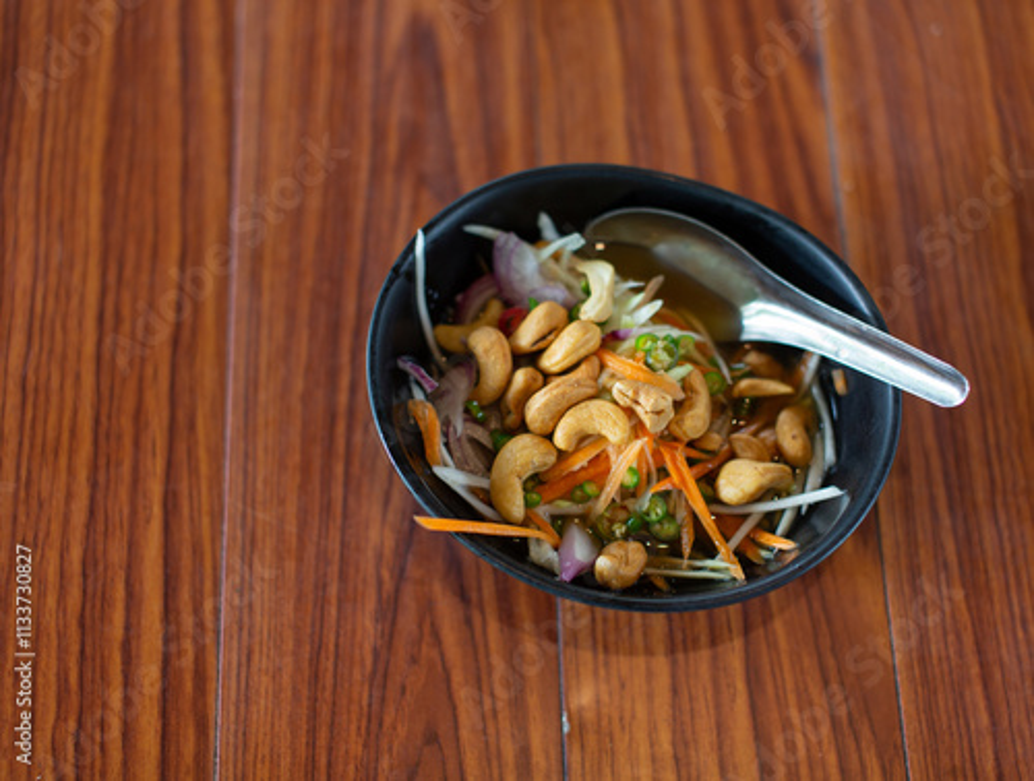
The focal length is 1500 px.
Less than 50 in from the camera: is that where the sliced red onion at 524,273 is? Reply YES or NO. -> YES
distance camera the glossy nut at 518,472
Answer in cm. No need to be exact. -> I'd estimate 47 cm.
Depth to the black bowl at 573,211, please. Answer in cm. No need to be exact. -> It's 52 cm away.
